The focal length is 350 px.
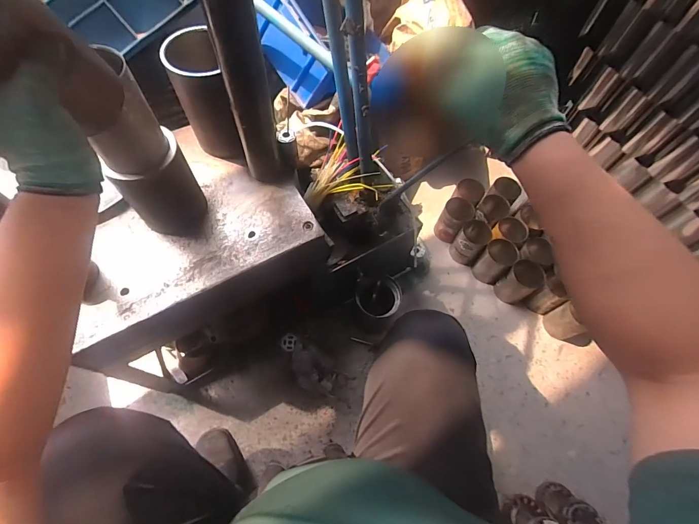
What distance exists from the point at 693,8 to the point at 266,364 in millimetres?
1546

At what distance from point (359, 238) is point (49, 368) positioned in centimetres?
59.7

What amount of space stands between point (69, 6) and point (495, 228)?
108.3 centimetres

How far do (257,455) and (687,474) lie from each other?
2.720 feet

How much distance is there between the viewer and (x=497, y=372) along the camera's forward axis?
96.5cm

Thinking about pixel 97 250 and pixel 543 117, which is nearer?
pixel 543 117

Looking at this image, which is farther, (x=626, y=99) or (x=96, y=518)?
(x=626, y=99)

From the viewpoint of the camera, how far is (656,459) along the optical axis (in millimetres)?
262

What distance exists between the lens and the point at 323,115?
2.646 feet

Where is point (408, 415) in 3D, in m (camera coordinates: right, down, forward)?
(0.084, 0.221, 0.496)

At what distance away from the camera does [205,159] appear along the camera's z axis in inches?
27.67

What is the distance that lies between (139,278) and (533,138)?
0.602 metres

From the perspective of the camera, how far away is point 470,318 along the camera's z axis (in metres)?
1.043

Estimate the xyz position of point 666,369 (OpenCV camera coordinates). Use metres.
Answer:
(0.262, 0.089, 0.285)

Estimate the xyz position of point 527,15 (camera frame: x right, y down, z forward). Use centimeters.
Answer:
(57.6, -80.0, 111.8)

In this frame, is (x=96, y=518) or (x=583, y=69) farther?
(x=583, y=69)

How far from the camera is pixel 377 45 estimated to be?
1092 mm

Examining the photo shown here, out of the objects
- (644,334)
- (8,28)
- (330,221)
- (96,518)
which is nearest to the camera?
(8,28)

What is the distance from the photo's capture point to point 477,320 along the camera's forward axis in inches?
40.97

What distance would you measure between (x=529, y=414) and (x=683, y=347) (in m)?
0.759

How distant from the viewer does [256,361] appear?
0.949m

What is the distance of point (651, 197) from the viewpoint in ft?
4.065

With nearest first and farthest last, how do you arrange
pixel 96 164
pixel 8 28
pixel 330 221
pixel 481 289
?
pixel 8 28 → pixel 96 164 → pixel 330 221 → pixel 481 289
